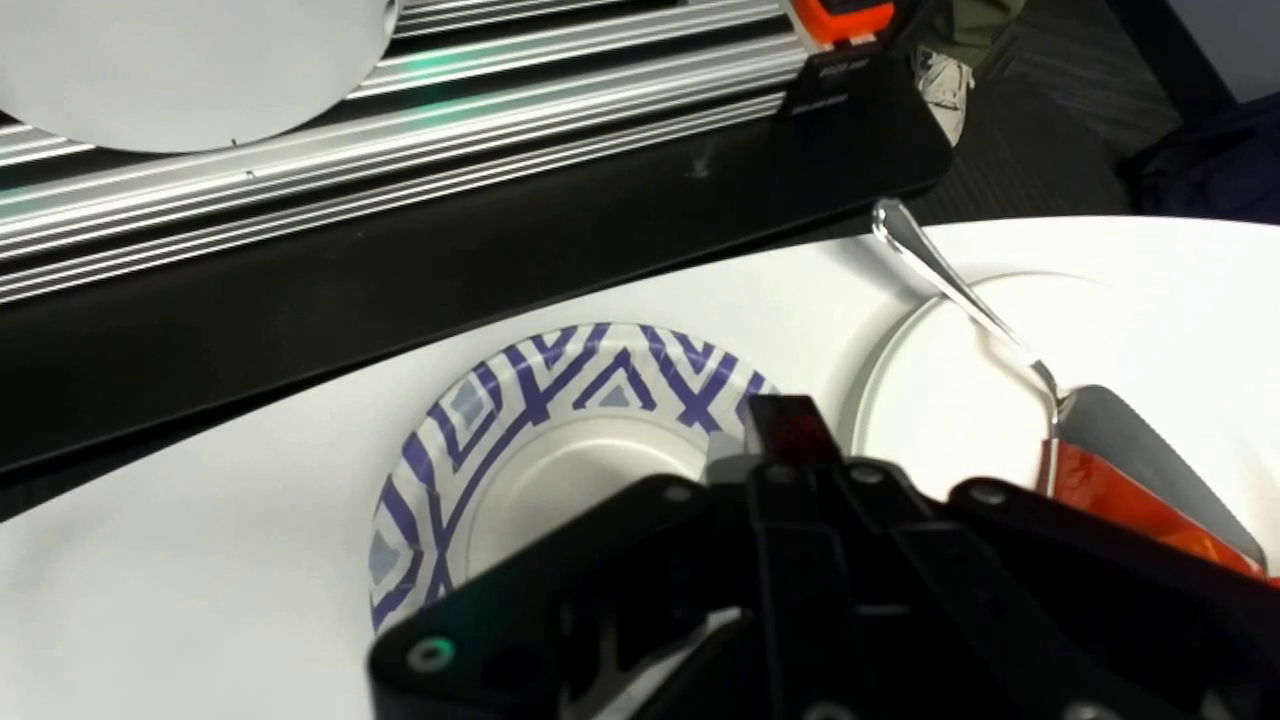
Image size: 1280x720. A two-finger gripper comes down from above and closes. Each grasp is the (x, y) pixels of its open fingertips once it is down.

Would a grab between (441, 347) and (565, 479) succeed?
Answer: Yes

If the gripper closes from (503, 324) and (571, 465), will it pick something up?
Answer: Yes

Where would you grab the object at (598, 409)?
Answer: [[500, 341], [557, 454]]

